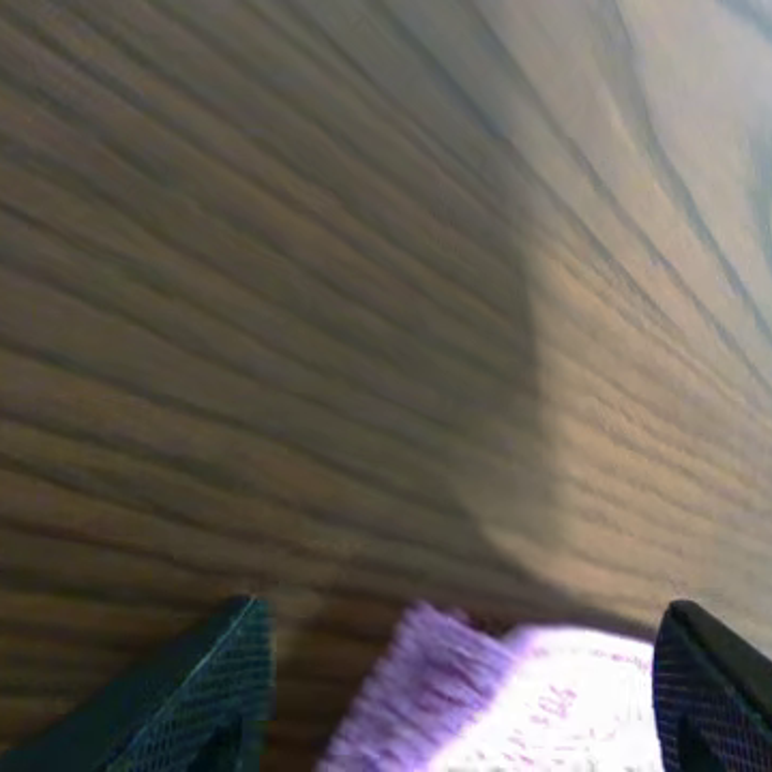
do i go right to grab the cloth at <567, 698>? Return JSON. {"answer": true}
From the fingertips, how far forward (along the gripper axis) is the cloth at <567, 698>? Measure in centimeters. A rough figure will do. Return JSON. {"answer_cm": 3}
